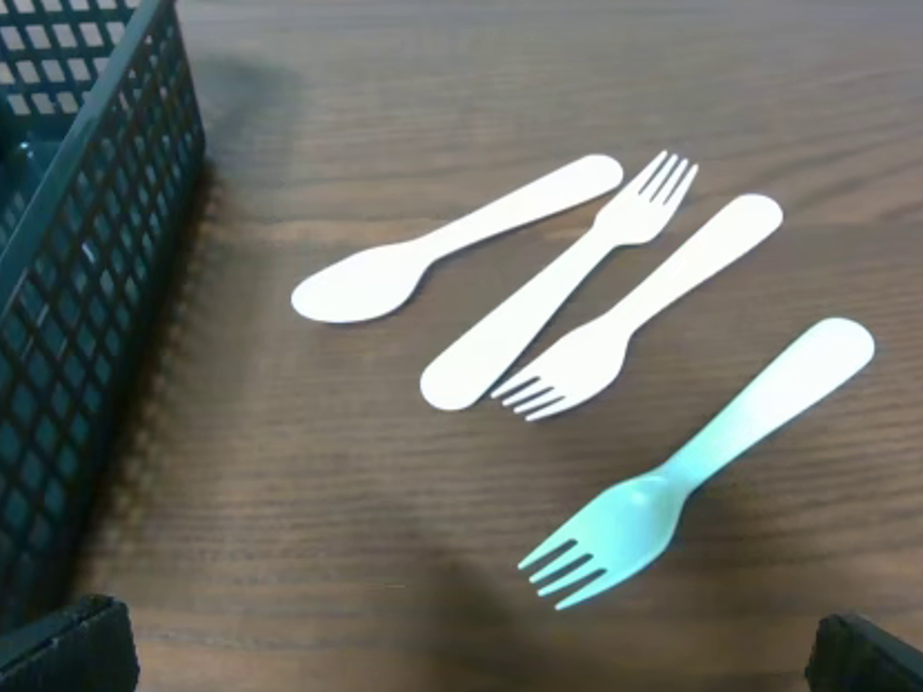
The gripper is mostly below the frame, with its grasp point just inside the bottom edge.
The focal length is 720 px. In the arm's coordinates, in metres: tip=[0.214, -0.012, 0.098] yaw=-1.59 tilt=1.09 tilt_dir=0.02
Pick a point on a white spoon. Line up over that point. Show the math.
White spoon: pixel (450, 236)
Going straight down, the gripper lands: below the picture
Gap right in the picture ≈ -0.015 m
Gap up in the picture ≈ 0.212 m
Picture right, in the arm's axes = (cos(yaw), sin(yaw)) = (cos(-1.59), sin(-1.59)) = (-0.019, -1.000)
Picture up, in the arm's axes = (-sin(yaw), cos(yaw)) = (1.000, -0.019)
Move = gap right * picture right + gap up * picture up = -0.015 * (-0.019, -1.000) + 0.212 * (1.000, -0.019) = (0.212, 0.011) m
New position = tip + move = (0.214, -0.012) + (0.212, 0.011) = (0.426, -0.001) m
Length of the move = sqrt(0.212^2 + 0.011^2) = 0.212 m
Lined up before moving (within 0.02 m)? 0.212 >= 0.02, so no
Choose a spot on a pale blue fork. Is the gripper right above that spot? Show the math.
Pale blue fork: pixel (695, 463)
Going straight down, the gripper lands: below the picture
Gap right in the picture ≈ 0.068 m
Gap up in the picture ≈ 0.098 m
Picture right, in the arm's axes = (cos(yaw), sin(yaw)) = (cos(-1.59), sin(-1.59)) = (-0.019, -1.000)
Picture up, in the arm's axes = (-sin(yaw), cos(yaw)) = (1.000, -0.019)
Move = gap right * picture right + gap up * picture up = 0.068 * (-0.019, -1.000) + 0.098 * (1.000, -0.019) = (0.097, -0.070) m
New position = tip + move = (0.214, -0.012) + (0.097, -0.070) = (0.311, -0.082) m
Length of the move = sqrt(0.097^2 + (-0.070)^2) = 0.120 m
Lined up (within 0.02 m)? 0.120 >= 0.02, so no
